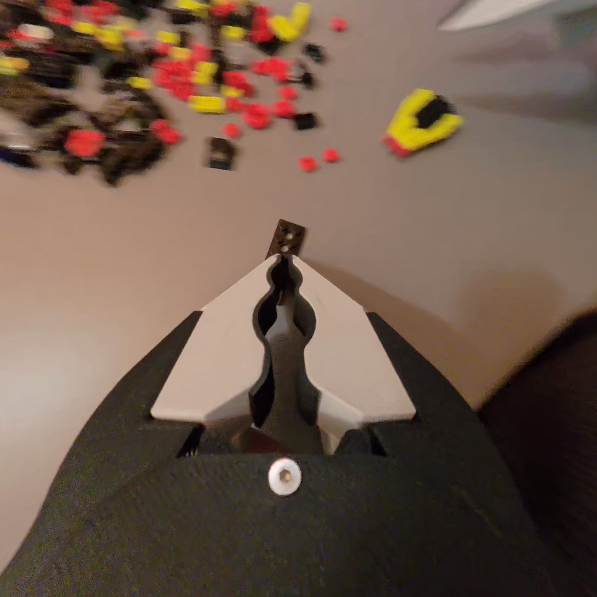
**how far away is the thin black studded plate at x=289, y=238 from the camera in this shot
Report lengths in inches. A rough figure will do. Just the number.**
6

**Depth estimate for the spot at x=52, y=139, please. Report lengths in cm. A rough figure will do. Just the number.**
14

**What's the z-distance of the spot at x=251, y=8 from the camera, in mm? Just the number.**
174

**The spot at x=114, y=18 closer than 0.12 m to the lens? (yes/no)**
No

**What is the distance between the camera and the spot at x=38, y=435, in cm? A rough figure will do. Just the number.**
13

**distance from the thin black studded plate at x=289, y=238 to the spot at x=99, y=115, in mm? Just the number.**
129

